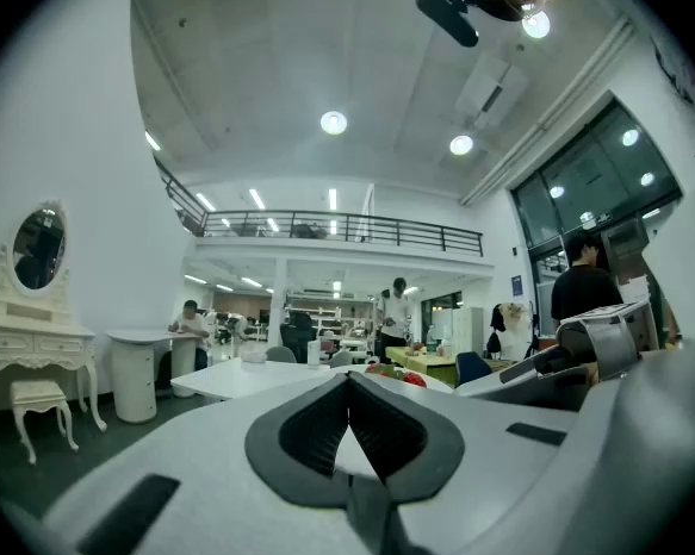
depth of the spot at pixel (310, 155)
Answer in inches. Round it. 179 inches
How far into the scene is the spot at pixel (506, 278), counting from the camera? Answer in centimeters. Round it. 389 centimeters
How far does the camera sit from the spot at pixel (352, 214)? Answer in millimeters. 4405 millimeters
